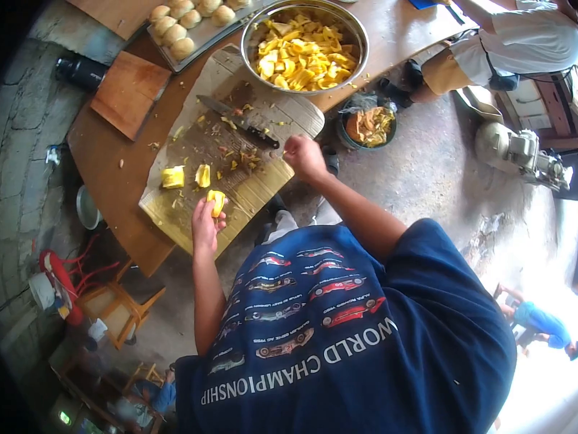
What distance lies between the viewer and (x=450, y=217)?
1.558 meters

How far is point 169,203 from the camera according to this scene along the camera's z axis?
26.11 inches

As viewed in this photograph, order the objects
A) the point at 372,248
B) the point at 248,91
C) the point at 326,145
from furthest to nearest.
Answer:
the point at 326,145
the point at 248,91
the point at 372,248

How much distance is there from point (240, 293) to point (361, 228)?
10.52 inches

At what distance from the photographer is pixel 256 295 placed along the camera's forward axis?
0.304 m

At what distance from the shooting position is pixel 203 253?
1.548 ft

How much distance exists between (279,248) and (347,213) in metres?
0.157

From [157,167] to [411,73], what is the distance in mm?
1890

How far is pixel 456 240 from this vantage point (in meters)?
1.661

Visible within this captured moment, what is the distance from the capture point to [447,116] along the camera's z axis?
134.0cm

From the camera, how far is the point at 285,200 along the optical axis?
1.481 meters

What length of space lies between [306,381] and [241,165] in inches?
22.83

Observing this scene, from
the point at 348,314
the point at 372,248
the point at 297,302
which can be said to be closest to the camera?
the point at 348,314

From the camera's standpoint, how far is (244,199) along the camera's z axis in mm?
660

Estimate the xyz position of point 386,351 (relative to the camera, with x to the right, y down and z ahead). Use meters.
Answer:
(0.085, 0.123, 0.161)

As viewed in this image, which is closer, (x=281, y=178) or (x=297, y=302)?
(x=297, y=302)

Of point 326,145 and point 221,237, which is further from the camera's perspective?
point 326,145

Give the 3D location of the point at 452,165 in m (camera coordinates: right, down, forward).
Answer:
(1.346, -0.438, 1.448)

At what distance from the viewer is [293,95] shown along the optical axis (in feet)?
1.994

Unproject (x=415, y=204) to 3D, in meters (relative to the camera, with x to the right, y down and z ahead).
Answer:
(0.964, -0.094, 1.509)

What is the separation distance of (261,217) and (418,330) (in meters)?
1.445

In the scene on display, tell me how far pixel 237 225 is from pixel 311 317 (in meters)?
0.488
